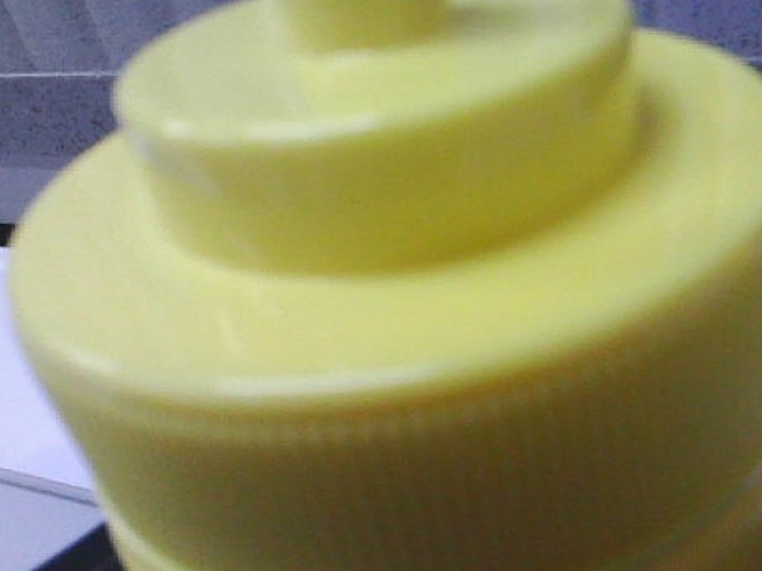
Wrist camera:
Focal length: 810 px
Prompt: The gripper should point straight at the bottle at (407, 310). How far must it move in each in-plane direction?
Response: 0.6 centimetres left; 5.3 centimetres up

Prompt: depth from camera for the bottle
Response: 4.9 centimetres

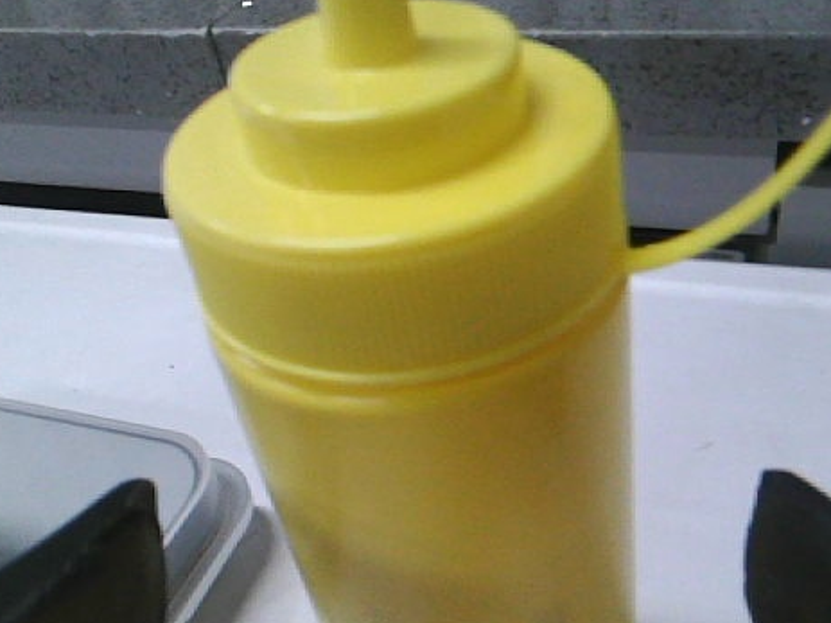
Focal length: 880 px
Prompt: The gripper should point straight at the bottle at (395, 203). How far must it move in each in-plane direction?
Response: 1.0 centimetres left; 4.6 centimetres up

Prompt: depth from camera for the bottle at (395, 203)
Response: 10.0 centimetres

